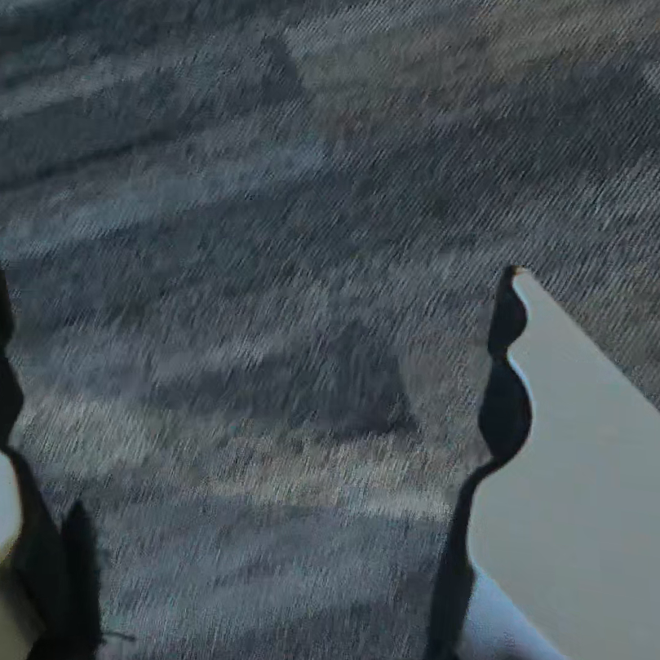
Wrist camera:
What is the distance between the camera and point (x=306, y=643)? 764 mm.
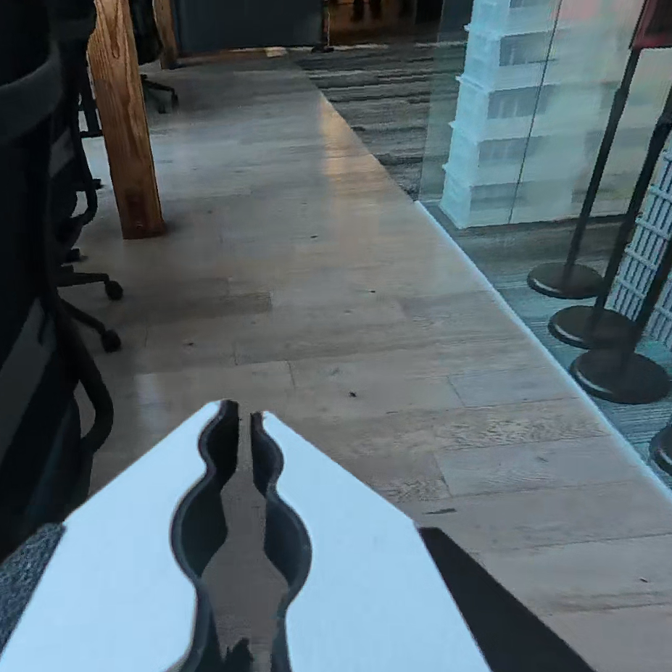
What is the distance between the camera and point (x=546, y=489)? 1440 mm.
